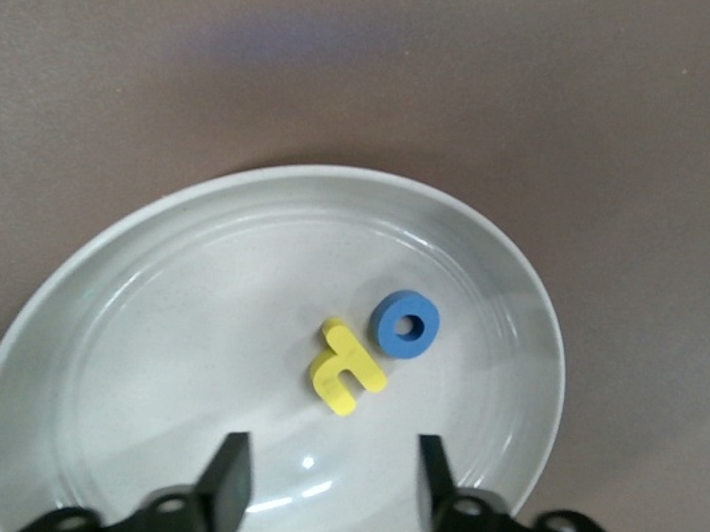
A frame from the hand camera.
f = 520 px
The vector from the surface at (408,78) to the surface at (511,276) has a length of 7.6 centimeters.
The actual distance between the surface at (303,240) and the surface at (101,348) is close to 7.4 centimeters.
Comparing how far the surface at (408,78) and the surface at (420,447) are from the camera, the nearer is the surface at (420,447).
The distance from the camera to the surface at (101,348) is 16.7 centimeters.
As for the surface at (581,243) and the surface at (303,240), the farther away is the surface at (581,243).
The distance between the lens and the surface at (511,276) is 18.0 centimeters.
The image puts the surface at (31,503) at a depth of 16.6 centimeters.
